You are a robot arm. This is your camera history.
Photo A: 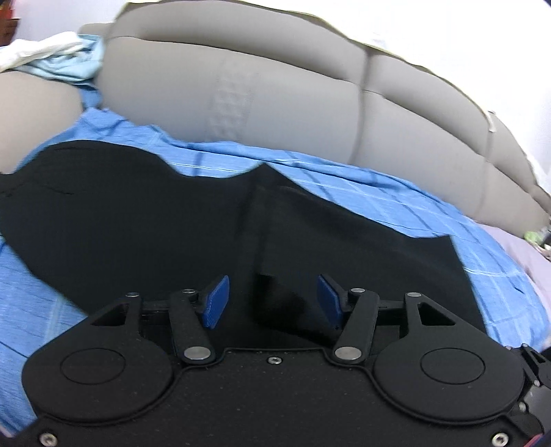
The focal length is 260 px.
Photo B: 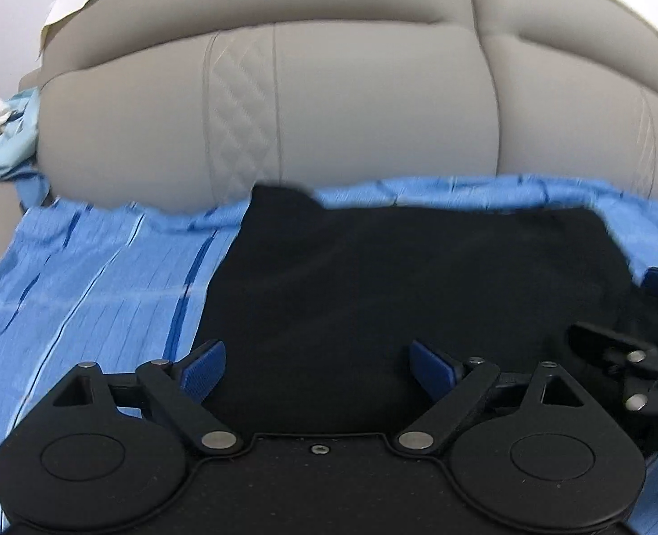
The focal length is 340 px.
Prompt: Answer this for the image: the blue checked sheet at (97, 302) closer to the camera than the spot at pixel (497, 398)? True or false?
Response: false

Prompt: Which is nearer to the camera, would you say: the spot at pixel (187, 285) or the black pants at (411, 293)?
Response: the black pants at (411, 293)

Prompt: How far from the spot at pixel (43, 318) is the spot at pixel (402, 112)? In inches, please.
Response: 17.2 in

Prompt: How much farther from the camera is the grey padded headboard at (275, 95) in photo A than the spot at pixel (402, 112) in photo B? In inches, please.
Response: 6.9 in

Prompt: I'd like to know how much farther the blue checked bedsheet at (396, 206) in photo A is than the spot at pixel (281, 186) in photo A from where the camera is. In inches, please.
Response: 5.7 in

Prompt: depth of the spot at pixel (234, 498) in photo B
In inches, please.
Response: 1.8 in

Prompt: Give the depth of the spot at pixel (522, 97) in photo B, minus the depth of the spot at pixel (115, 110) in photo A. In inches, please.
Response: -3.6 in

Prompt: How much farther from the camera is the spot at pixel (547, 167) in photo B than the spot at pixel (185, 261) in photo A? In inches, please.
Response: 7.3 in

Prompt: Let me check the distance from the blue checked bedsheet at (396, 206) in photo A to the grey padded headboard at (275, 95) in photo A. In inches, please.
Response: 14.3 in

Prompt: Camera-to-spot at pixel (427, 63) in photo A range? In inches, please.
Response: 24.3 in

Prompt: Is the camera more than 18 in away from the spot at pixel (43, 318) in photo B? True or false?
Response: false

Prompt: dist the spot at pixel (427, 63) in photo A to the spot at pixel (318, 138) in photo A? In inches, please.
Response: 19.4 in

